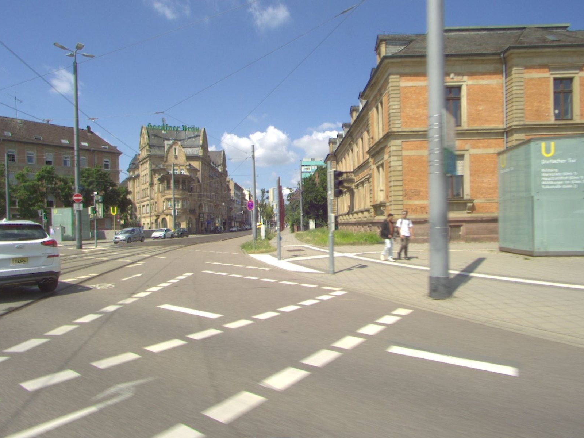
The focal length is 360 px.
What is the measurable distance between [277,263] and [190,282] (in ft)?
17.3

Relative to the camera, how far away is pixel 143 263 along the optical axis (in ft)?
46.0

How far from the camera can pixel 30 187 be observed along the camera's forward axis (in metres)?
50.6

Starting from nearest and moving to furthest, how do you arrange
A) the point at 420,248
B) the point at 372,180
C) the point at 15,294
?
the point at 15,294 → the point at 420,248 → the point at 372,180

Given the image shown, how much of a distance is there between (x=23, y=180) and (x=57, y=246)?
57.9 m

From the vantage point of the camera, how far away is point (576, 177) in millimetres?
13124

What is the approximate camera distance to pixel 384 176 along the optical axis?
24853mm

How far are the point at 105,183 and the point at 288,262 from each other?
52374 mm

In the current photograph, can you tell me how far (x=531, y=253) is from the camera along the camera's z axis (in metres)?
13.5

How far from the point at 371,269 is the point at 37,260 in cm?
901

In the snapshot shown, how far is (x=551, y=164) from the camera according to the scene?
1324 centimetres

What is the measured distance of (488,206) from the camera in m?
22.1

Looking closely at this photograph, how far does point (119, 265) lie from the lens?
1336cm

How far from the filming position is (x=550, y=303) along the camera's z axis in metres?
6.85

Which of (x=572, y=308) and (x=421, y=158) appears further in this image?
(x=421, y=158)

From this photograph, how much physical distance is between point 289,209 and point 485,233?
5470cm

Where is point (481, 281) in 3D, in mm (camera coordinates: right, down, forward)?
(4766, 1515, 9124)

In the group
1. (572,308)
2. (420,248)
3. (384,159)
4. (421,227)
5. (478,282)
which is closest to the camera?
(572,308)

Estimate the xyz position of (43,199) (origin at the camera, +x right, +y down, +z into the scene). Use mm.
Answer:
(-37918, -2893, 53689)

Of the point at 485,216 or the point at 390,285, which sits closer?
the point at 390,285

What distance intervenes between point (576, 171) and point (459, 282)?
7.93 m

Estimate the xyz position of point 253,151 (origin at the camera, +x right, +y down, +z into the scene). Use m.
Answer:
(-2.98, -5.04, 27.98)

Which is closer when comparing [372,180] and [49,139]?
[372,180]
